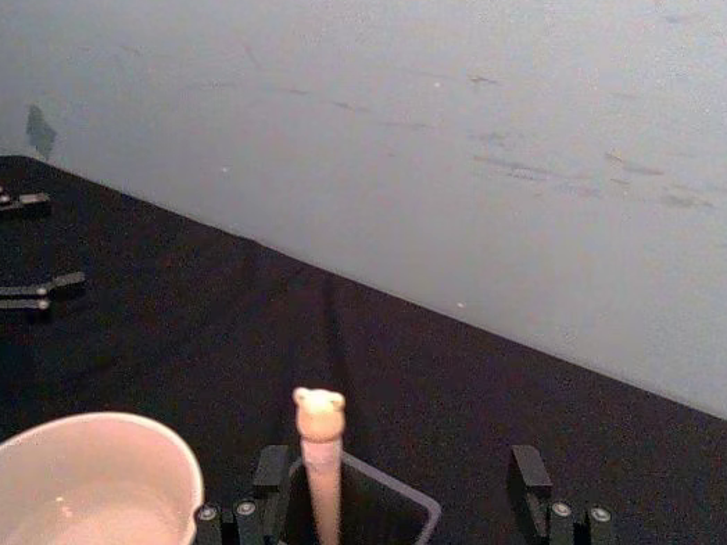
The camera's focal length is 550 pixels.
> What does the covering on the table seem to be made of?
It seems to be made of fabric.
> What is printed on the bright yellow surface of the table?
The table surface is black, not bright yellow, and no print is visible on it.
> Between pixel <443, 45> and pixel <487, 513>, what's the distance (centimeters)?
33.9 cm
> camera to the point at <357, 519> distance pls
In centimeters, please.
25.2 cm
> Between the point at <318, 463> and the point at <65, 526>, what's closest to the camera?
The point at <318, 463>
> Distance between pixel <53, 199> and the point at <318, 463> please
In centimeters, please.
62.1 cm
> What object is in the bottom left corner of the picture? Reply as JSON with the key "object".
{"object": "bowl"}
